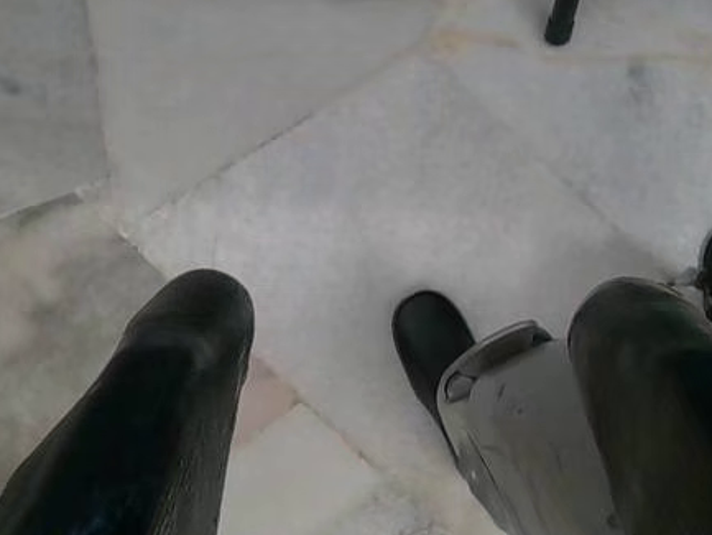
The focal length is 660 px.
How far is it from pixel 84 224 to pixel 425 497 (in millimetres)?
384

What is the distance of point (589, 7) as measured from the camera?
1.885ft

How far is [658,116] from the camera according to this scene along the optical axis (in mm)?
576

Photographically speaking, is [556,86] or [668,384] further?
[556,86]

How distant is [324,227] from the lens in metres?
0.579

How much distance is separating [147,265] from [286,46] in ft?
0.739

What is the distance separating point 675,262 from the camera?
0.577 m

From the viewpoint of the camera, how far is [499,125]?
0.577 meters

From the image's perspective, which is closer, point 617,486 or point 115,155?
point 617,486

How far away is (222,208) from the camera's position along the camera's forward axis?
0.577 m

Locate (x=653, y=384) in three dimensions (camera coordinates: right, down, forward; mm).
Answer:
(35, 14, 76)

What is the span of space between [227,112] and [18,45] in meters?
0.188

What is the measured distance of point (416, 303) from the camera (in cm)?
56.7

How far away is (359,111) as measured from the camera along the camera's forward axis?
57.7 cm

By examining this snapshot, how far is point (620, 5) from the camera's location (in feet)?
1.885

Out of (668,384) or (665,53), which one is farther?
(665,53)

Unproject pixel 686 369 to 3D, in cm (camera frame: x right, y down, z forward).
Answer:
(3.7, 1.1, 7.2)

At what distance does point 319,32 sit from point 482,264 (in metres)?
0.246

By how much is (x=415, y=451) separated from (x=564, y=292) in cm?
19.4

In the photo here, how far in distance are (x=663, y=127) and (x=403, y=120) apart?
9.01 inches

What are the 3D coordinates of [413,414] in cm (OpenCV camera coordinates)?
(5.2, 13.1, 57.8)
